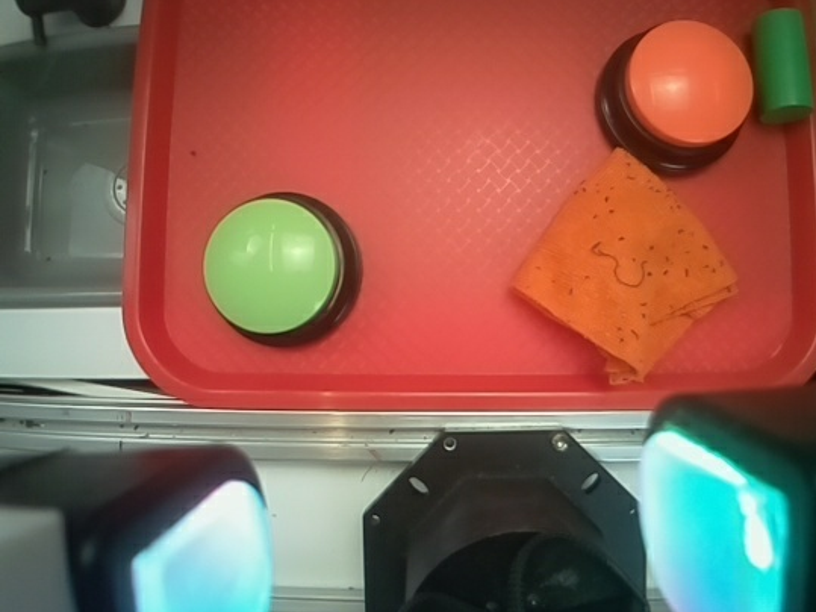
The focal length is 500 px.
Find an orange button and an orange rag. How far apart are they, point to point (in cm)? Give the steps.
Orange button: pixel (691, 81), depth ≈ 26.1 cm
Orange rag: pixel (626, 262), depth ≈ 25.4 cm
Difference across the image ≈ 10.6 cm
Depth difference = 26.1 - 25.4 = 0.7 cm
Straight-line distance = √(difference across the image² + depth difference²) = √(10.6² + 0.7²) = 10.6 cm
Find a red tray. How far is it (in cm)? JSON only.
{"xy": [453, 109], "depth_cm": 29.6}
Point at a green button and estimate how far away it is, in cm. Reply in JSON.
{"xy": [271, 265], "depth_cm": 25.7}
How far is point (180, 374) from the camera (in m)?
0.277
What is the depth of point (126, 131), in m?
0.294
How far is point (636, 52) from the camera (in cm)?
26.3
